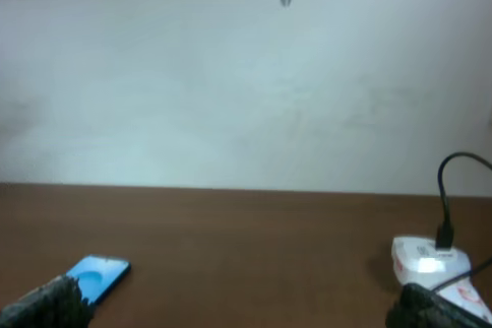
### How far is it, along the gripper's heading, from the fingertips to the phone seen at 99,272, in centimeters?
Close to 25.8 centimeters.

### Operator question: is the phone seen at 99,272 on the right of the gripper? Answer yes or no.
no

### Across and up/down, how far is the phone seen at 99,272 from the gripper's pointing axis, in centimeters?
It's 18.5 centimeters to the left and 21.6 centimeters down in the gripper's frame.

